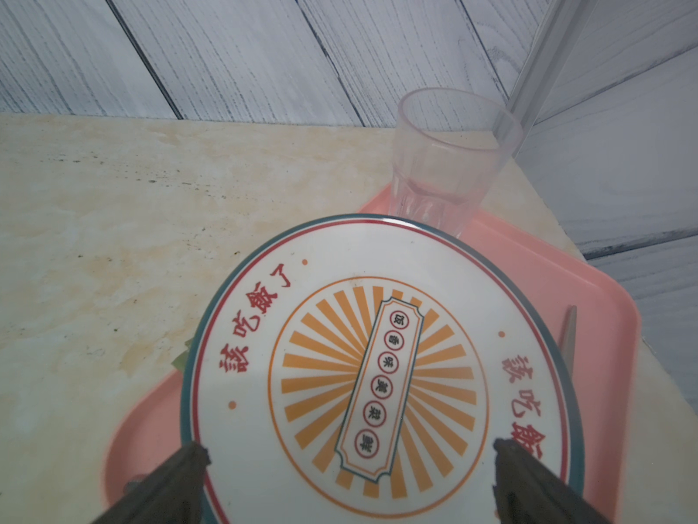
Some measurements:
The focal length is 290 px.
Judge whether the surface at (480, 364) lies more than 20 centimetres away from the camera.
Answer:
No.
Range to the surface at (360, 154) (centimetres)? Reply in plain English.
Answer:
About 34.5 centimetres.
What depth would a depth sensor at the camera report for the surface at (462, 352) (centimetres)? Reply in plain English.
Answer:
I'd estimate 17.7 centimetres.
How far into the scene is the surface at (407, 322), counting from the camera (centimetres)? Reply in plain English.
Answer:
Its depth is about 18.5 centimetres.
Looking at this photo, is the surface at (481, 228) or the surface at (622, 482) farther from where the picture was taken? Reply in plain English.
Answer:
Looks like the surface at (481, 228).
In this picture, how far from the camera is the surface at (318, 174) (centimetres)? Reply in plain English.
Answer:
It's 31.3 centimetres away.
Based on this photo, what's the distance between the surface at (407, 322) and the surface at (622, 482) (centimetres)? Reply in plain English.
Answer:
Roughly 13.5 centimetres.
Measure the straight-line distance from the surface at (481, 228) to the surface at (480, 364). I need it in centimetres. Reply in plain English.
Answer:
14.1 centimetres
